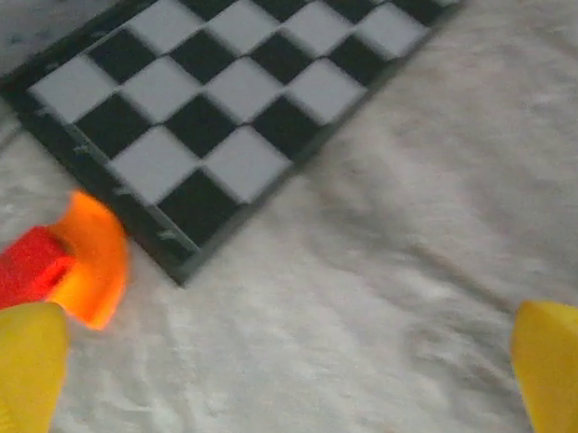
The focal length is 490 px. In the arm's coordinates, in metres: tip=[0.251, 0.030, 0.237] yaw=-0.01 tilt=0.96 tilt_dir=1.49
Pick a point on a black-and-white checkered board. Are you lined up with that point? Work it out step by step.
Black-and-white checkered board: at (252, 60)
Spot straight below the gripper: (248, 390)
Error right in the image ≈ -0.007 m
Error up in the image ≈ 0.210 m
Image right, in the arm's axes = (cos(yaw), sin(yaw)) = (cos(-0.01), sin(-0.01)) = (1.000, -0.010)
Image up, in the arm's axes = (-sin(yaw), cos(yaw)) = (0.010, 1.000)
Move = error right × image right + error up × image up = -0.007 × (1.000, -0.010) + 0.210 × (0.010, 1.000) = (-0.005, 0.210) m
Goal = tip + move = (0.251, 0.030) + (-0.005, 0.210) = (0.246, 0.240) m
Distance to move = √((-0.005)² + 0.210²) = 0.210 m
Lined up (within 0.02 m)? 0.210 ≥ 0.02, so no
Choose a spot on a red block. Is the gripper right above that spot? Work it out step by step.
Red block: at (8, 275)
Spot straight below the gripper: (248, 390)
Error right in the image ≈ -0.143 m
Error up in the image ≈ 0.056 m
Image right, in the arm's axes = (cos(yaw), sin(yaw)) = (cos(-0.01), sin(-0.01)) = (1.000, -0.010)
Image up, in the arm's axes = (-sin(yaw), cos(yaw)) = (0.010, 1.000)
Move = error right × image right + error up × image up = -0.143 × (1.000, -0.010) + 0.056 × (0.010, 1.000) = (-0.142, 0.057) m
Goal = tip + move = (0.251, 0.030) + (-0.142, 0.057) = (0.109, 0.087) m
Distance to move = √((-0.142)² + 0.057²) = 0.153 m
Lined up (within 0.02 m)? 0.153 ≥ 0.02, so no
